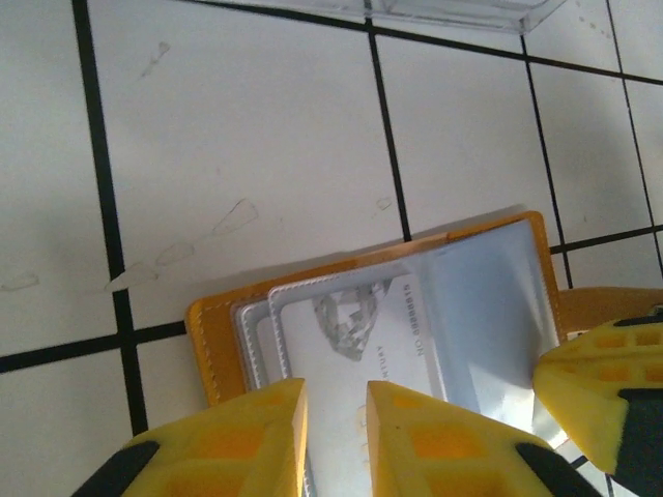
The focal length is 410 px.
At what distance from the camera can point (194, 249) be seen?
11.8 centimetres

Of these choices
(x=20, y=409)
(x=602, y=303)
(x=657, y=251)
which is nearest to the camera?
(x=20, y=409)

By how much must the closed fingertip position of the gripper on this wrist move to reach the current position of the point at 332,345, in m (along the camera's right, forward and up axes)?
(-0.001, 0.031, 0.005)

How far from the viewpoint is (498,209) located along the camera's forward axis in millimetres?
185

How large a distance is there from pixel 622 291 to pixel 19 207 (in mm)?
223

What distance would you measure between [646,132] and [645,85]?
0.114 feet

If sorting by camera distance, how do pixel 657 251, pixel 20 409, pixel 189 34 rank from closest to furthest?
pixel 20 409 → pixel 189 34 → pixel 657 251

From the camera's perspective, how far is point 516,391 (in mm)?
163

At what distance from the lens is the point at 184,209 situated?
0.387 ft

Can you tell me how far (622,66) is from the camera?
26.1 cm

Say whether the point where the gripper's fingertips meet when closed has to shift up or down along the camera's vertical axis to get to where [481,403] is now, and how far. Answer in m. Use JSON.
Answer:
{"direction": "down", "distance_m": 0.023}

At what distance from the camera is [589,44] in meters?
0.243

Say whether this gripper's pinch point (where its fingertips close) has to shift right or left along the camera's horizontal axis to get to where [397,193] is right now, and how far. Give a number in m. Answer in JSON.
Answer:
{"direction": "right", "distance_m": 0.024}

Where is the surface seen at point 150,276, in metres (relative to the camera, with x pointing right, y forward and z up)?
(-0.049, 0.111, -0.007)

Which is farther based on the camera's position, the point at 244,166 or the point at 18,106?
the point at 244,166

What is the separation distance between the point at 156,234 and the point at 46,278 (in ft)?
0.092

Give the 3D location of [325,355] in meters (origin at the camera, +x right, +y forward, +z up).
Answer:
(-0.001, 0.123, -0.032)

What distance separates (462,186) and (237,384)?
0.398 ft

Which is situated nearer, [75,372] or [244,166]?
[75,372]

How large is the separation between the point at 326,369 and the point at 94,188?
82 millimetres

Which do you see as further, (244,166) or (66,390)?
(244,166)

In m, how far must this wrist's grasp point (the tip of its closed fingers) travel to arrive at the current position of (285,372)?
0.028

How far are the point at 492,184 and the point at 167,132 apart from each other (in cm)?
13.8

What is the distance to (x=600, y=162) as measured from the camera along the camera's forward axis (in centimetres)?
23.3

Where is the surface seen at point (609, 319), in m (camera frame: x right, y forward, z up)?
(0.125, 0.181, -0.031)

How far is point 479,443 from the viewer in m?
0.066

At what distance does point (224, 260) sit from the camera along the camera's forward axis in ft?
0.399
